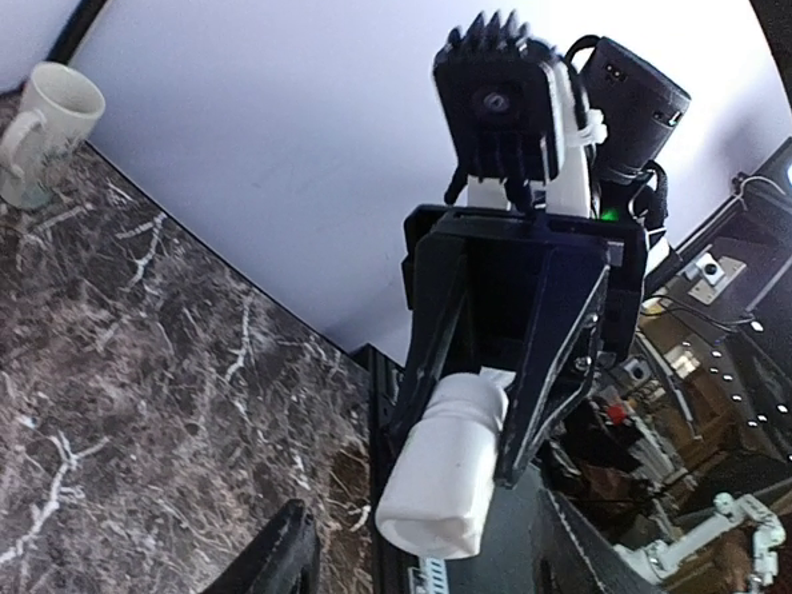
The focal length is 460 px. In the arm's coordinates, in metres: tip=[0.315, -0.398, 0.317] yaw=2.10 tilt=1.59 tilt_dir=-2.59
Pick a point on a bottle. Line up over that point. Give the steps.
Bottle: at (436, 497)
Where the gripper would land: (407, 528)
Gap right in the image ≈ 0.004 m
Gap up in the image ≈ 0.009 m
Image right, in the arm's axes = (cos(yaw), sin(yaw)) = (cos(2.10), sin(2.10)) = (-0.505, 0.863)
Image up, in the arm's axes = (-sin(yaw), cos(yaw)) = (-0.863, -0.505)
Move = gap right * image right + gap up * image up = 0.004 * (-0.505, 0.863) + 0.009 * (-0.863, -0.505) = (-0.010, -0.001) m
Goal = tip + move = (0.315, -0.398) + (-0.010, -0.001) = (0.305, -0.399) m
Length of the move = sqrt((-0.010)^2 + (-0.001)^2) = 0.010 m
Already lined up (within 0.02 m)? 0.010 < 0.02, so yes
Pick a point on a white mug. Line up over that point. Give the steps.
White mug: at (60, 110)
Where the gripper would land: (407, 528)
Gap right in the image ≈ -0.312 m
Gap up in the image ≈ 0.282 m
Image right, in the arm's axes = (cos(yaw), sin(yaw)) = (cos(2.10), sin(2.10)) = (-0.505, 0.863)
Image up, in the arm's axes = (-sin(yaw), cos(yaw)) = (-0.863, -0.505)
Move = gap right * image right + gap up * image up = -0.312 * (-0.505, 0.863) + 0.282 * (-0.863, -0.505) = (-0.086, -0.412) m
Goal = tip + move = (0.315, -0.398) + (-0.086, -0.412) = (0.229, -0.810) m
Length of the move = sqrt((-0.086)^2 + (-0.412)^2) = 0.421 m
Already lined up (within 0.02 m)? 0.421 >= 0.02, so no
